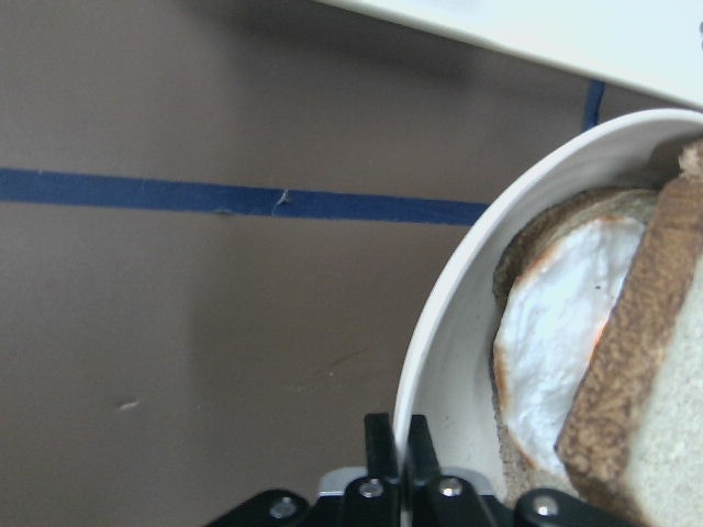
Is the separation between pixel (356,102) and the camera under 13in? Yes
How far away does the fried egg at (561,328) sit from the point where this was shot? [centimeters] Its depth is about 17.3cm.
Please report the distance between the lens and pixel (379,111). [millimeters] Roughly 191mm.
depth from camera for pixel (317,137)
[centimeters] About 18.5cm from the camera.
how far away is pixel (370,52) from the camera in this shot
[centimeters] It's roughly 18.5cm from the lens.
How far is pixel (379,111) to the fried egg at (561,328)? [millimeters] It comes to 102mm.
